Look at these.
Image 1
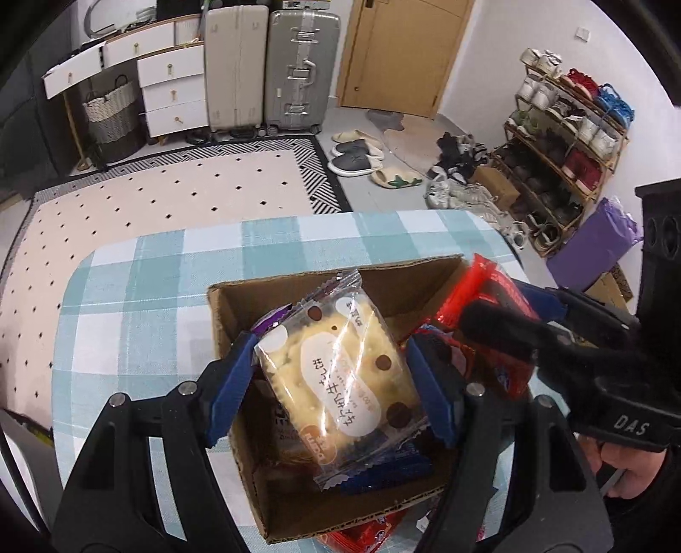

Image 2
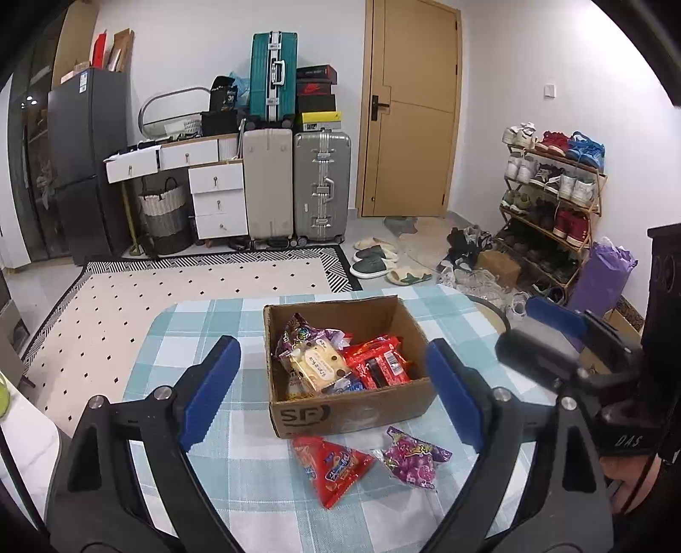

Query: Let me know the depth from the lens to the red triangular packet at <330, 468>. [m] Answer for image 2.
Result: That's 0.241 metres.
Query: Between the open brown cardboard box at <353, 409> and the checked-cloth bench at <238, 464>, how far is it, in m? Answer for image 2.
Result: I'd say 0.186 metres.
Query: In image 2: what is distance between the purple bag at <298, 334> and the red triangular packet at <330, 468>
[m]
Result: roughly 0.208 metres
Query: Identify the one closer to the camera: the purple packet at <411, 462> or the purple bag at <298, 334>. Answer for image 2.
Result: The purple packet is closest.
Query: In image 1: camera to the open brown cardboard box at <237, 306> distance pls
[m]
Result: The depth is 0.186 metres.
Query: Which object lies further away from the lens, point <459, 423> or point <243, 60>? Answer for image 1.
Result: Point <243, 60>, I'd say.
